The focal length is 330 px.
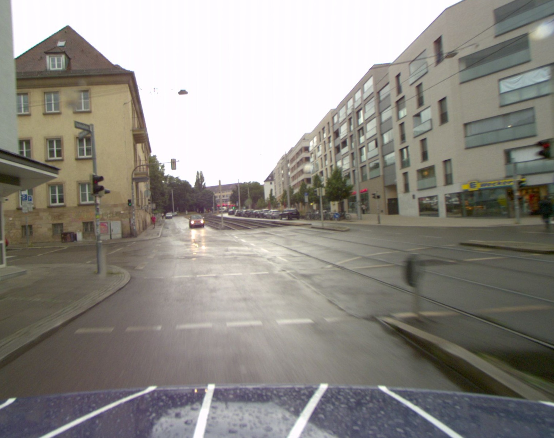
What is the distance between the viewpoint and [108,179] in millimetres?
24827

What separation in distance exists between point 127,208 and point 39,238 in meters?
7.44

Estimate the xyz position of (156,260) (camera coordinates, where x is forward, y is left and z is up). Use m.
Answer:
(12.66, 4.92, -1.65)

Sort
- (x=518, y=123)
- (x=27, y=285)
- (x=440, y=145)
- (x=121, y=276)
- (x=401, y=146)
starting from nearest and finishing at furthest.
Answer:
(x=27, y=285)
(x=121, y=276)
(x=518, y=123)
(x=440, y=145)
(x=401, y=146)

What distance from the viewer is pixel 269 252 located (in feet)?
39.9

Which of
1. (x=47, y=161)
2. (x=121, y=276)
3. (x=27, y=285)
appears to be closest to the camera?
(x=27, y=285)

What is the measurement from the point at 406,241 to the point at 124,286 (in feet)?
34.4

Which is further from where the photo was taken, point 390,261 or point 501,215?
point 501,215

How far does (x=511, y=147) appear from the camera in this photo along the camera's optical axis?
107ft

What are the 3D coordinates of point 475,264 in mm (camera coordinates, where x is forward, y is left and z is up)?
(8529, -4274, -1018)

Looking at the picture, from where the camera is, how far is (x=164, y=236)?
1043 inches

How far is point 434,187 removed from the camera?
36998mm

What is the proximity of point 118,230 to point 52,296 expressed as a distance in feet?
65.9

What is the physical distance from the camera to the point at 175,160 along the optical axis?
2624 centimetres

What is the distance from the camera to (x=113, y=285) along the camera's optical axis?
7.66 m

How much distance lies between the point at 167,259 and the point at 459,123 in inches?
1179

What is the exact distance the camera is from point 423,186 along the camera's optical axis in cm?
3899

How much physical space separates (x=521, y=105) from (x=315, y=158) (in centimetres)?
5361

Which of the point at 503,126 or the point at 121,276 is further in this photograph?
the point at 503,126

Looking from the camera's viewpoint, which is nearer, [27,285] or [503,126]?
[27,285]

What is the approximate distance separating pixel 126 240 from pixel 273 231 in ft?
35.0

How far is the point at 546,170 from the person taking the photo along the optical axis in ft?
96.7

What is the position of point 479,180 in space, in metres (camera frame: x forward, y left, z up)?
(32.04, -16.35, 3.21)
